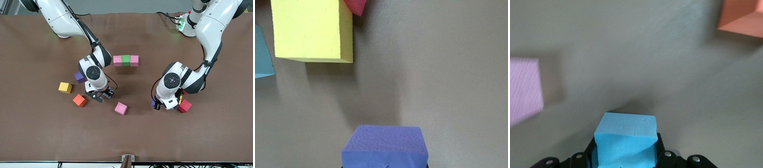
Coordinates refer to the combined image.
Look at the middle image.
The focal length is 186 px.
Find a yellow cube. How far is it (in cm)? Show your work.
Position in the image: (310, 26)
Opposite edges: (273, 25), (352, 26)
Size in pixels = √((352 - 273)² + (26 - 25)²) = 79 px
Physical size ≈ 8.0 cm
Depth = focal length × physical size / size in pixels = 186 × 8.0 / 79 = 18.8 cm
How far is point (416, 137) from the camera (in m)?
0.15
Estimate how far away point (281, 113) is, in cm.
24.4
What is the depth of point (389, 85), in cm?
24.2
